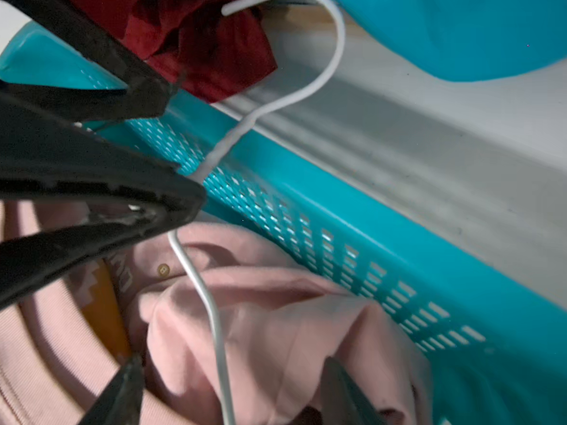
The point at (152,222) closer than 16 centimetres to the lens?
A. Yes B. No

A.

Estimate the camera's range to the point at (285,314).
A. 13.2 centimetres B. 28.6 centimetres

A.

Need the farther of the point at (510,219) and the point at (181,355) from the camera.
A. the point at (510,219) B. the point at (181,355)

A.

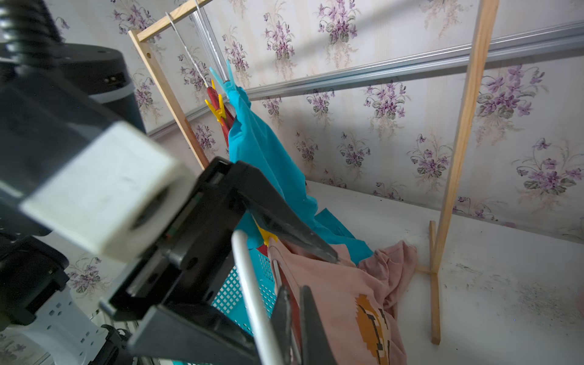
The point at (468,217) closer than 43 centimetres to the lens?
A. Yes B. No

B.

Estimate the camera's range to the point at (422,50).
A. 31.6 centimetres B. 46.2 centimetres

B.

Need the farther of the point at (287,212) and the point at (322,39) from the camera.
A. the point at (287,212) B. the point at (322,39)

B.

